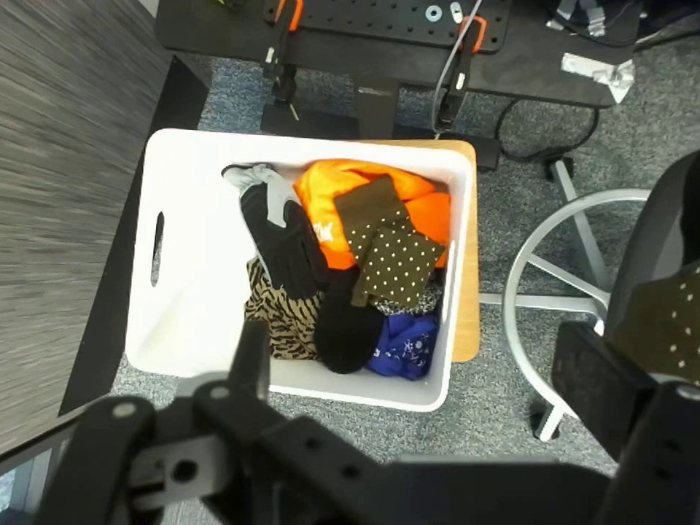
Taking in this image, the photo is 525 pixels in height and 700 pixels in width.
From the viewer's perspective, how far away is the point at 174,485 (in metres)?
0.109

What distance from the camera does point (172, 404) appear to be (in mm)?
116

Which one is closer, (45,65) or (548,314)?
(45,65)

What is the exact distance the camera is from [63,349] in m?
1.167

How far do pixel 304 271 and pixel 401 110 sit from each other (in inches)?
33.56

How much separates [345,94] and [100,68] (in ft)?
2.185

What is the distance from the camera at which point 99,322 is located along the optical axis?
1296mm

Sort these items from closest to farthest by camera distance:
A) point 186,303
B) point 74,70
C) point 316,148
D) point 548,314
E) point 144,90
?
point 316,148
point 186,303
point 74,70
point 144,90
point 548,314

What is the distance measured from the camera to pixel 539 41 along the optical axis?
2.229 feet

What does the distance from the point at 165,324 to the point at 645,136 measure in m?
1.296

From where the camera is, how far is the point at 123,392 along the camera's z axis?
1.508 metres

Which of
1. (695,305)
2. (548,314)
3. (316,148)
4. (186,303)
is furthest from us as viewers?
(548,314)

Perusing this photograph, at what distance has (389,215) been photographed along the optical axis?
69.2 cm

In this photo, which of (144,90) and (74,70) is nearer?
(74,70)

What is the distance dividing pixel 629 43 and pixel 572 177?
0.823 meters

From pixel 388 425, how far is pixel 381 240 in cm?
91.3

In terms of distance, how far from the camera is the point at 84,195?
1057 millimetres

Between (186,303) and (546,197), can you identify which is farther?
(546,197)

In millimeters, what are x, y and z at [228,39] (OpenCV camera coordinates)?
(-162, -296, 703)

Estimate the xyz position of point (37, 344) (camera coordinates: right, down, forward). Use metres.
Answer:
(-0.640, 0.168, 1.054)

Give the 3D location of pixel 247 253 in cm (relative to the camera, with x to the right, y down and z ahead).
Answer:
(-15.2, -1.3, 78.3)

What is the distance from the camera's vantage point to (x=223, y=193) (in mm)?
781

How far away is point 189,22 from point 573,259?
1.081m
